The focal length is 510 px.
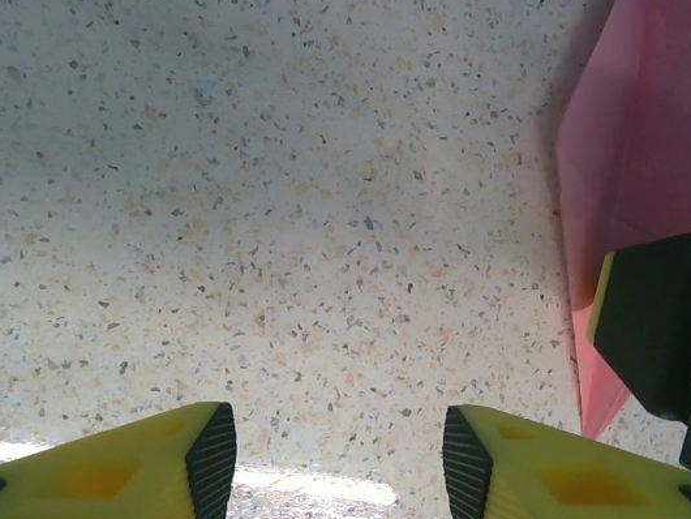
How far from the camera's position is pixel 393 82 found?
185 mm

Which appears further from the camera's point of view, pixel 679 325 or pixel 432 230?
pixel 432 230

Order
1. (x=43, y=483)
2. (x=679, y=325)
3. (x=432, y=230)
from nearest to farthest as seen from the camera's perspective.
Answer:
1. (x=43, y=483)
2. (x=679, y=325)
3. (x=432, y=230)

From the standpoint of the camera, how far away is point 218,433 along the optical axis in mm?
83

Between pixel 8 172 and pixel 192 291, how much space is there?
6.6cm

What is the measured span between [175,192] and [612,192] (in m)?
0.178

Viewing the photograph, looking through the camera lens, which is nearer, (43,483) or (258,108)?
(43,483)

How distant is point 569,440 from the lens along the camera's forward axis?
7.5 cm

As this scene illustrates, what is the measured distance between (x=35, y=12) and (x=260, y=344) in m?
0.127

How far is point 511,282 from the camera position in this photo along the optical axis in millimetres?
208

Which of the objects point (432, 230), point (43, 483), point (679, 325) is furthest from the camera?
point (432, 230)

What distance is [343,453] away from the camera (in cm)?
19.2

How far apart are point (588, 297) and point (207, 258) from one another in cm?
15.8

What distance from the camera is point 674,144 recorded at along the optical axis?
0.199 m

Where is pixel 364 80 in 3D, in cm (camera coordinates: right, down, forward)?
(0.7, -6.5, 18.2)

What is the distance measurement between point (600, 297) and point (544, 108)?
0.078 metres

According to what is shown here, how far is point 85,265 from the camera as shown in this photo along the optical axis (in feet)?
0.523

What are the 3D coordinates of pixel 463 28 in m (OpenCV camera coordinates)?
(0.045, -0.089, 0.192)

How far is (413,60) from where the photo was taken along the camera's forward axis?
0.613 ft

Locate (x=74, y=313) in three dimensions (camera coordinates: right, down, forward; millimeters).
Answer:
(-86, 17, 160)

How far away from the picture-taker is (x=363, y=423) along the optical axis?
193 mm

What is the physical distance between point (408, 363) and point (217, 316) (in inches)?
2.95

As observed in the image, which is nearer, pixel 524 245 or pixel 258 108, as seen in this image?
pixel 258 108
